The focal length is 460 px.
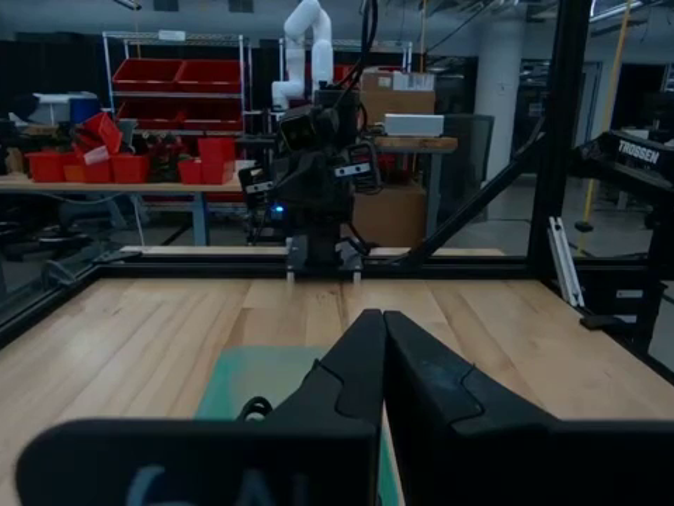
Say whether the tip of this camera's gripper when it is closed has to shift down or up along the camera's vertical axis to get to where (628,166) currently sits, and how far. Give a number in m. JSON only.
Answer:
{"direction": "up", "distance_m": 0.166}

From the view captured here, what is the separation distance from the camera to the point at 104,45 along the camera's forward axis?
161.77 inches

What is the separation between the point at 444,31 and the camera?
4.75 m

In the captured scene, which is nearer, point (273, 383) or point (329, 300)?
point (273, 383)

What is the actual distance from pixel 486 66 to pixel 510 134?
29.40 inches

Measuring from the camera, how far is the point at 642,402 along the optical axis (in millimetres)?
443

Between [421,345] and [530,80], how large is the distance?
549.7cm

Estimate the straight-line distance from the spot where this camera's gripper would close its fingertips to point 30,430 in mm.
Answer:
430

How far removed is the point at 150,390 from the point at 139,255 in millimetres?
435

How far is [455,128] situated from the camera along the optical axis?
2.98m

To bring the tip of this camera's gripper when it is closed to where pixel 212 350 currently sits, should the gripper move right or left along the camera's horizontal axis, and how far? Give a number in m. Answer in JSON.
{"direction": "left", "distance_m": 0.161}

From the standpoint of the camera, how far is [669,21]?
4.64 metres

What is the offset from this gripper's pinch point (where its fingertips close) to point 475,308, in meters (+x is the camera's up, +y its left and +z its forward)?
(-0.062, -0.191, 0.556)

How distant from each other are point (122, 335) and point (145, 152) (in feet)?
6.32

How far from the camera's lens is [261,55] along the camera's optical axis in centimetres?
361.8

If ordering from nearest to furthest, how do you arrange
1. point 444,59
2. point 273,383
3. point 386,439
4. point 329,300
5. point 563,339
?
point 386,439
point 273,383
point 563,339
point 329,300
point 444,59

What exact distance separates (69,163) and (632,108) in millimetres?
5359

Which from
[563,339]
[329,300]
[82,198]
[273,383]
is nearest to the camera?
[273,383]

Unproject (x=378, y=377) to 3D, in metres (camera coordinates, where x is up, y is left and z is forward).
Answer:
(-0.020, -0.007, 0.071)

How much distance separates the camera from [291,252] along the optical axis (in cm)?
78.7

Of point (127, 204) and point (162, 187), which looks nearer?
point (162, 187)

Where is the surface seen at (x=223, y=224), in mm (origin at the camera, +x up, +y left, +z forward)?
(228, 902, 3658)

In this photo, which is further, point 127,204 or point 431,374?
point 127,204

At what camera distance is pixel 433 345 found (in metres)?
0.09

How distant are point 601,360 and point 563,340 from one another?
5.4 cm

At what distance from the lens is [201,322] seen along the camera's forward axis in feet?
2.03

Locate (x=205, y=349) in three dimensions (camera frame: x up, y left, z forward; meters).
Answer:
(-0.115, 0.157, 0.546)
